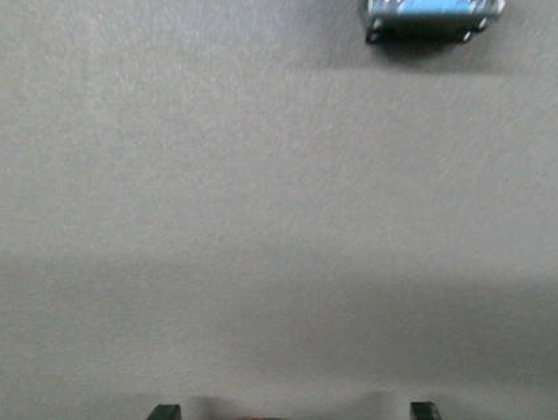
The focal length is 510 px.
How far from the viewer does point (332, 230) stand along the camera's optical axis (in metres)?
0.157

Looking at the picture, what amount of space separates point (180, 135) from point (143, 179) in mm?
18

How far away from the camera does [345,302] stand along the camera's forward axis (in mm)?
158

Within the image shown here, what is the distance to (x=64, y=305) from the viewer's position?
0.169 metres

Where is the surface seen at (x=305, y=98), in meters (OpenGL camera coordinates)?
(0.008, 0.033, -0.155)

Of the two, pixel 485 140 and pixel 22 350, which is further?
pixel 22 350

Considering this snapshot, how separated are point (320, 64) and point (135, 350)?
0.108 metres

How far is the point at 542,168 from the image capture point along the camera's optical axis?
149 mm

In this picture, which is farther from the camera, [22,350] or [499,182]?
[22,350]

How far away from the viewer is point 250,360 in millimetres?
163

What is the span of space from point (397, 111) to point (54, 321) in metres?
0.128

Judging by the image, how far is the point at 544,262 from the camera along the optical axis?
0.494 ft

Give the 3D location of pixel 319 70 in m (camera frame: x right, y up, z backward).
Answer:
(0.012, 0.041, -0.154)

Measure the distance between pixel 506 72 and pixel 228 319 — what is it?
0.114 metres

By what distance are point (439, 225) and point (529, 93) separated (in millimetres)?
47

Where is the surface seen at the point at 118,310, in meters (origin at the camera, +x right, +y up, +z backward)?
(-0.052, -0.033, -0.167)

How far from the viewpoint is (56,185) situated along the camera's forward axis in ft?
0.544

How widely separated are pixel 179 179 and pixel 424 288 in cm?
8.3

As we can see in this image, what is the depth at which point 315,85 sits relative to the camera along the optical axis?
0.155 meters

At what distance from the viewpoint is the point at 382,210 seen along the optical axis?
0.155 meters
